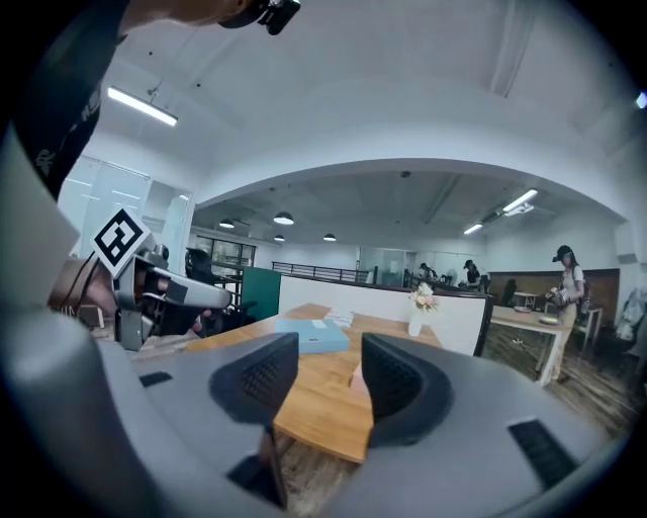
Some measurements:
What's the range from the camera to the blue box located at <312, 337>? Round it. Reply in plain English.
From the lens, the blue box located at <312, 337> is about 0.6 meters away.
i need the depth for pixel <319, 315>
Round it. Reply in plain English.
Measured from the camera, pixel <319, 315> is 1.0 meters away.
Which has the lower depth value, pixel <224, 142> or pixel <387, 123>? Reply in plain English.
The nearer to the camera, of pixel <224, 142> and pixel <387, 123>, is pixel <387, 123>.
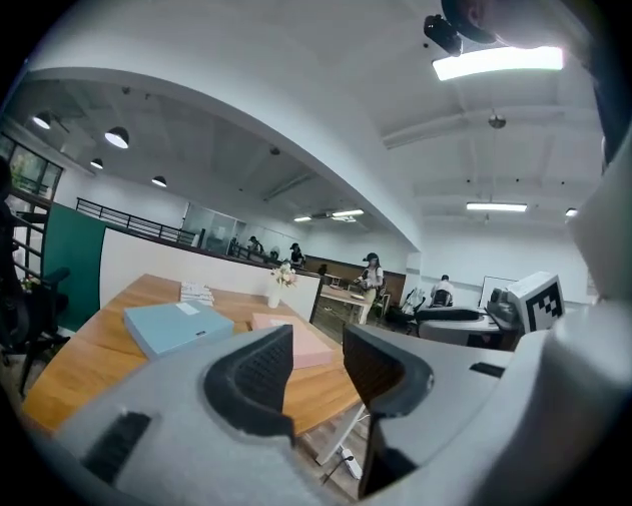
What's the range from the camera to the pink box located at <312, 343>? Round it. Reply in plain English.
From the lens, the pink box located at <312, 343> is about 0.5 meters away.
i need the depth for pixel <334, 177>
Round it. Reply in plain English.
Measured from the camera, pixel <334, 177> is 1.7 meters away.
Which has the lower depth value, pixel <419, 197> or pixel <335, 380>? Reply in plain English.
The nearer to the camera, of pixel <419, 197> and pixel <335, 380>, is pixel <335, 380>.
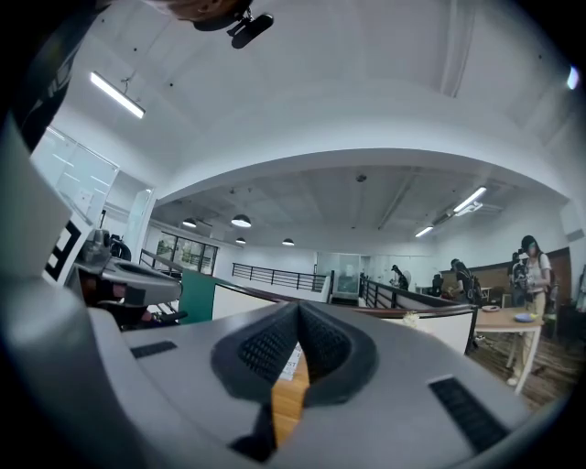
What's the range from the camera to pixel <330, 162>? Round it. Reply in plain English.
From the lens, pixel <330, 162> is about 1.1 meters away.
i need the depth for pixel <246, 167>
Round it. Reply in plain English.
Measured from the camera, pixel <246, 167> is 1.3 meters away.
Which has the lower depth value, pixel <404, 305> or pixel <320, 151>? Reply in plain English.
The nearer to the camera, of pixel <404, 305> and pixel <320, 151>, is pixel <320, 151>.
